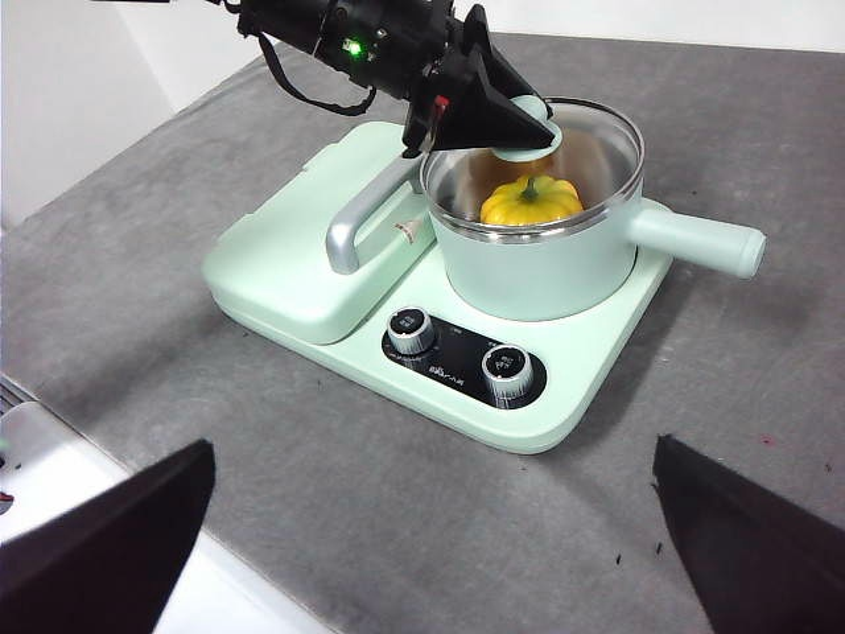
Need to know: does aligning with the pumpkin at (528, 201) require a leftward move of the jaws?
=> no
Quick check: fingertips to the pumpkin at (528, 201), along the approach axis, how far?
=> 13.6 in
